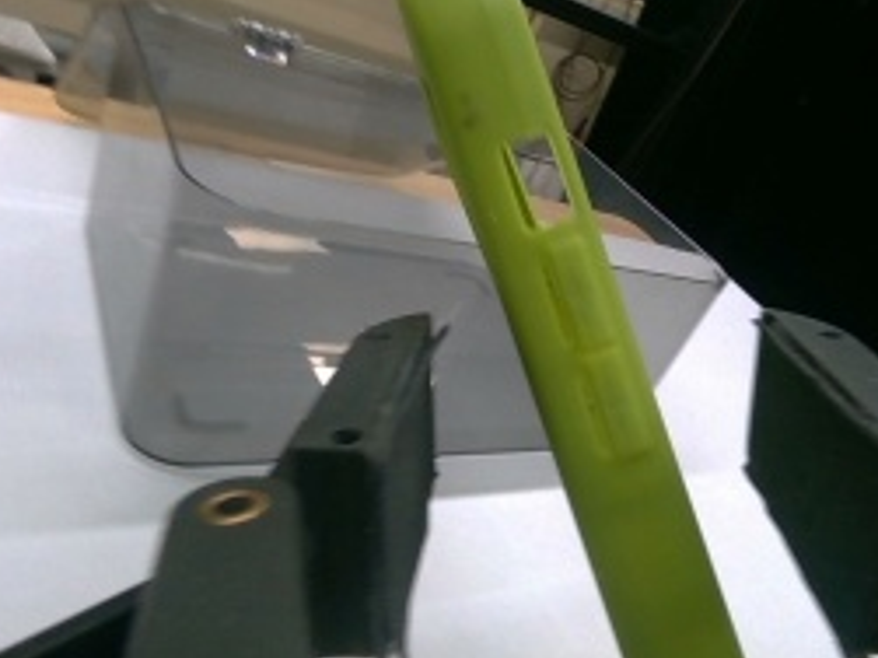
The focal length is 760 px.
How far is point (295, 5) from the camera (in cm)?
139.2
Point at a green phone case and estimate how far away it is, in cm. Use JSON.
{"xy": [494, 110], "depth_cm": 9.4}
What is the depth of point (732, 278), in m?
1.64
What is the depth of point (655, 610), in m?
0.08
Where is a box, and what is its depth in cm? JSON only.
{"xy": [278, 232], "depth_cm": 20.7}
